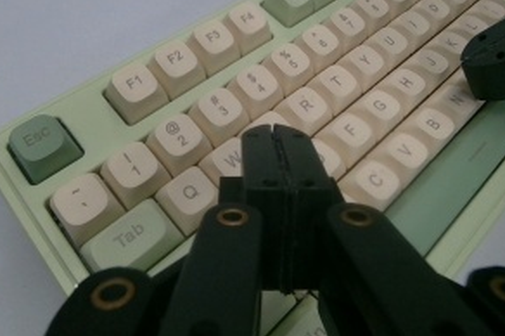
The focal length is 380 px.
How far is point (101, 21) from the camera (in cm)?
21.0
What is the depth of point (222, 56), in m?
0.15
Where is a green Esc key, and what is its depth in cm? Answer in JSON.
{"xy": [42, 144], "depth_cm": 12.3}
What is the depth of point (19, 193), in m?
0.12
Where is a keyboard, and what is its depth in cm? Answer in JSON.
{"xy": [327, 56], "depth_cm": 15.9}
